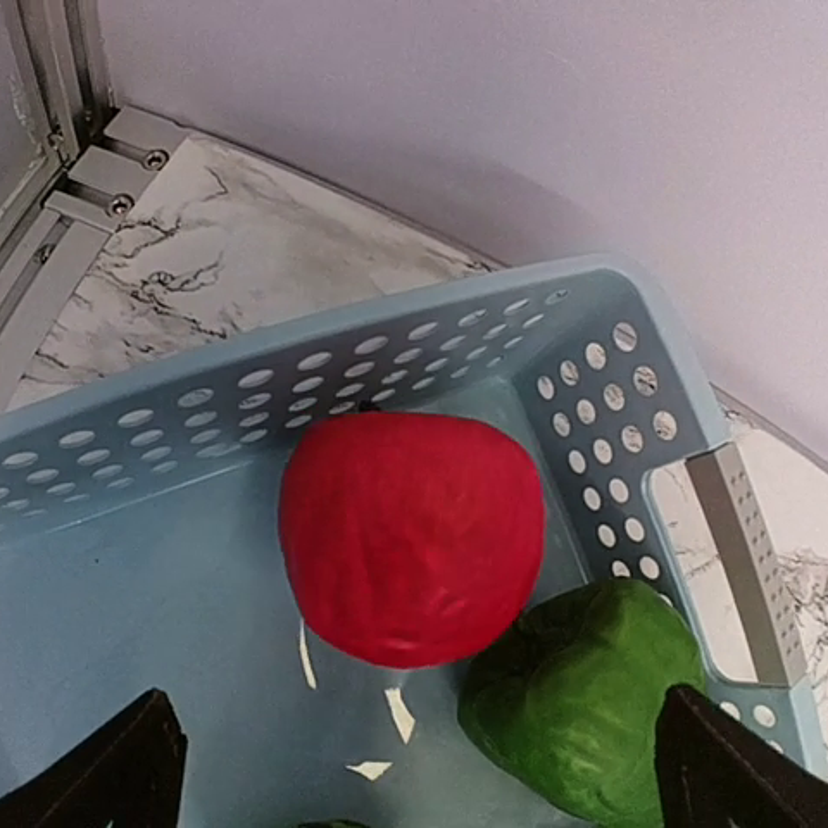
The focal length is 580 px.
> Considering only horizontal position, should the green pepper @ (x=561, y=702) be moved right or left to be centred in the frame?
left
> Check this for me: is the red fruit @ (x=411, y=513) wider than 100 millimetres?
no
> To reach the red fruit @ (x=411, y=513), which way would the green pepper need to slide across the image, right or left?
left
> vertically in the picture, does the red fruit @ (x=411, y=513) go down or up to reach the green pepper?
down
